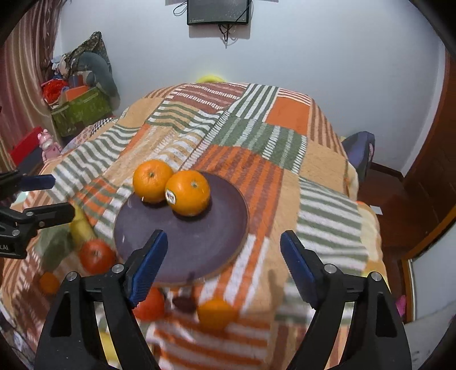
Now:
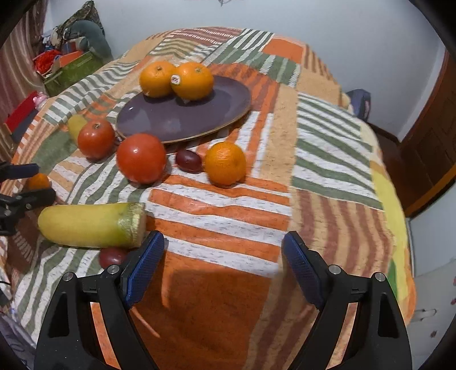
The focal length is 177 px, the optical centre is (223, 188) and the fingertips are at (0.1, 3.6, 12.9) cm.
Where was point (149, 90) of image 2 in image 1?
[144, 196]
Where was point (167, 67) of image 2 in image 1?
[160, 174]
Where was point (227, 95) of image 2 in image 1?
[224, 214]
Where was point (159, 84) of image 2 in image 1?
[154, 192]
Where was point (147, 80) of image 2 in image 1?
[140, 187]
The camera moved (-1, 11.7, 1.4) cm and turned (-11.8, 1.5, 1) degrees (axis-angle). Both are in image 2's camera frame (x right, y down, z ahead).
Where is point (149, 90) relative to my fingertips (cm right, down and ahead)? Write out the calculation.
In image 1: (144, 196)
Lens distortion: too large to triangulate
Estimated depth ≈ 22.4 cm
Right of the camera ≈ -11.3 cm
Down from the camera ≈ -15.2 cm
From the fingertips = (right, down, depth) - fingertips = (-11.3, -15.2, 22.4) - (0.1, 3.6, 12.9) = (-11.4, -18.8, 9.5) cm
Between the fingers? no
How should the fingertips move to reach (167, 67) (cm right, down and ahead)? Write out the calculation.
In image 1: (160, 174)
Lens distortion: too large to triangulate
Estimated depth ≈ 21.6 cm
Right of the camera ≈ -8.7 cm
Down from the camera ≈ -18.8 cm
From the fingertips = (right, down, depth) - fingertips = (-8.7, -18.8, 21.6) - (0.1, 3.6, 12.9) = (-8.8, -22.4, 8.7) cm
Between the fingers? no
